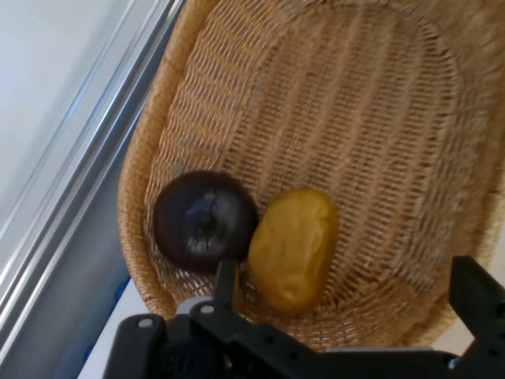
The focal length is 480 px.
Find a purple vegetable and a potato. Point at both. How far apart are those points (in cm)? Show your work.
Purple vegetable: at (205, 220), depth ≈ 34.3 cm
Potato: at (294, 246), depth ≈ 33.4 cm
Gap in the image plane ≈ 6.6 cm
Depth gap = 34.3 - 33.4 = 0.9 cm
Straight-line distance = sqrt(gap in the image plane^2 + depth gap^2) = sqrt(6.6^2 + 0.9^2) = 6.7 cm
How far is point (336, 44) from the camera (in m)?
0.414
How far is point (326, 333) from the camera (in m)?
0.349
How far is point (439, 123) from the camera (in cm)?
37.0
